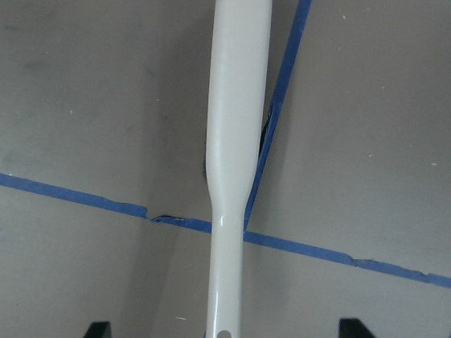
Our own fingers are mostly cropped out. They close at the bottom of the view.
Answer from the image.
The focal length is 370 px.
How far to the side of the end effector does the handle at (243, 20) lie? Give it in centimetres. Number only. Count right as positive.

1.7

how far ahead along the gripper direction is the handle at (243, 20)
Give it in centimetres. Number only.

8.7

